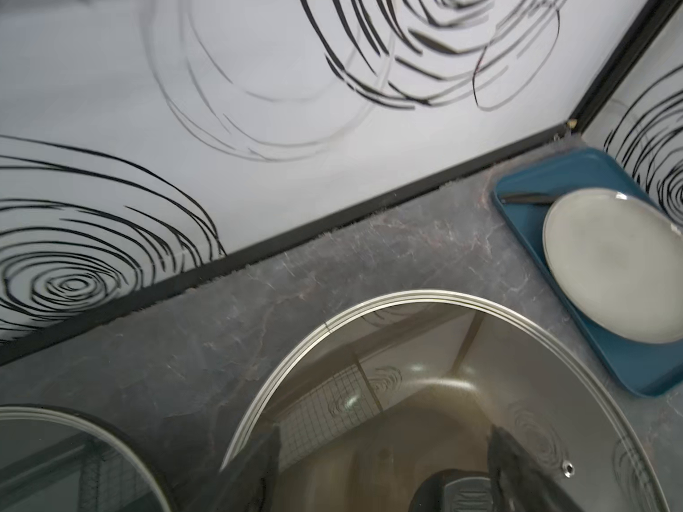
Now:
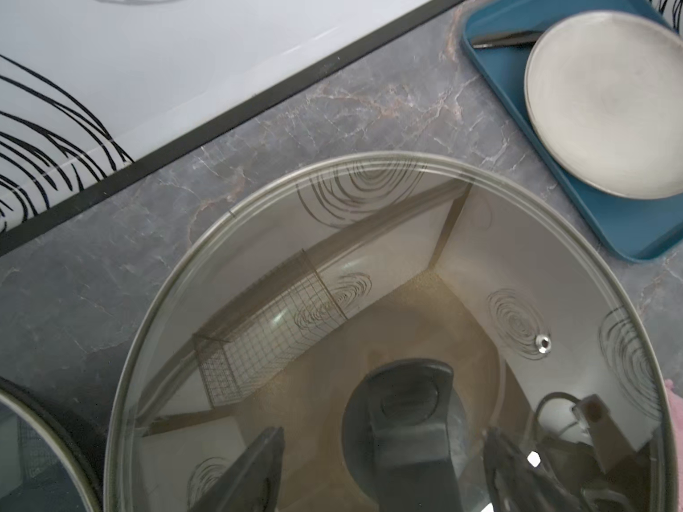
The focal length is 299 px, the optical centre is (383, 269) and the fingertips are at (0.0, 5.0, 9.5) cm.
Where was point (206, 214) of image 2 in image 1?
[281, 307]
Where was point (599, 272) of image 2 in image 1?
[606, 403]
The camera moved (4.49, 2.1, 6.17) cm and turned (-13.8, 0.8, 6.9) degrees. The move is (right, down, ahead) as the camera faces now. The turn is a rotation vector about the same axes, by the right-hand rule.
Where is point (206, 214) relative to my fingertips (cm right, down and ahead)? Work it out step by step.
Same point in image 1: (281, 307)
Lens distortion: small
Without the rotation = (281, 307) rotated by (13.8, -0.8, -6.9) degrees = (278, 247)
Shift in x = 278 - 206 = 72 px
Pixels from centre = 278 - 383 = -105 px
Depth = (focal length * move right - pixels from centre * move ahead) / shift = (299 * 4.49 - (-105) * 6.17) / 72 = (1342.51 - (-647.85)) / 72 = 1990.36 / 72 = 27.6 cm
Right of the camera: about -16.4 cm
Down from the camera: about -4.8 cm
Offset = (right, down, depth) - fingertips = (-16.4, -4.8, 27.6) - (0.0, 5.0, 9.5) = (-16.4, -9.8, 18.1) cm
Between the fingers? no
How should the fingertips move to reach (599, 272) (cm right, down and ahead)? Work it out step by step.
Same point in image 1: (606, 403)
Lens distortion: small, but non-square pixels can throw off triangulation
Depth by eye: about 18.7 cm
Right of the camera = (x - centre x) * depth / focal length = (599 - 383) * 18.7 / 299 = 13.5 cm
Down from the camera = (y - centre y) * depth / focal length = (272 - 269) * 18.7 / 299 = 0.2 cm
Offset = (right, down, depth) - fingertips = (13.5, 0.2, 18.7) - (0.0, 5.0, 9.5) = (13.5, -4.8, 9.2) cm
Between the fingers? no
